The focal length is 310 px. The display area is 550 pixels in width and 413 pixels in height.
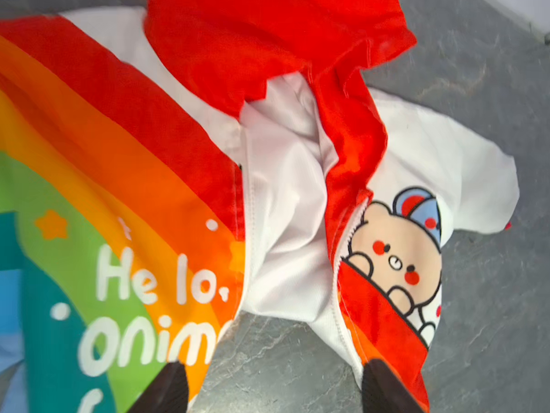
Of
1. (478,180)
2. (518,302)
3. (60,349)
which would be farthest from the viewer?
(518,302)

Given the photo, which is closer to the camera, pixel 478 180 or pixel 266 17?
pixel 266 17

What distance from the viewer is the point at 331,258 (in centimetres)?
27.3

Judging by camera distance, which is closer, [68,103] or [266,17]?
[68,103]

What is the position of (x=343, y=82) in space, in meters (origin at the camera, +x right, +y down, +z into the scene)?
(0.065, -0.110, 0.294)

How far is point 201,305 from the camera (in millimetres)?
200

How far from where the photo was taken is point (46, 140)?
178 mm

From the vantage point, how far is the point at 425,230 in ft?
0.927

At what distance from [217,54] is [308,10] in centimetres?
10.0

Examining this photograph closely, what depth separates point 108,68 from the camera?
0.659 feet

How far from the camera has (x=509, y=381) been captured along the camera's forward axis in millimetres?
445

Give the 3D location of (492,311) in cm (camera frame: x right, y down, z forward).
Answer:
(30.3, 13.7, 43.7)

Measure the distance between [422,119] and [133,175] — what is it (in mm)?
312

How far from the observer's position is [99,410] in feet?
0.533

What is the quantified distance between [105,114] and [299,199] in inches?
6.32

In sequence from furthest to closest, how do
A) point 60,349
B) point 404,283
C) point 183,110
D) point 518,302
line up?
point 518,302 → point 404,283 → point 183,110 → point 60,349

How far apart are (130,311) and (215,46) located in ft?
0.595

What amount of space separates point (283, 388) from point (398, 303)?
12.4 centimetres

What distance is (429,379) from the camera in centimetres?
36.7

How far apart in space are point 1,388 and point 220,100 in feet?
0.751

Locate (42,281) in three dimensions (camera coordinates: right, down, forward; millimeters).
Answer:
(-123, 37, 161)

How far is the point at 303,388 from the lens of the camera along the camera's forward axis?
0.944ft

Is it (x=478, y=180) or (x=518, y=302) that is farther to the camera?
(x=518, y=302)
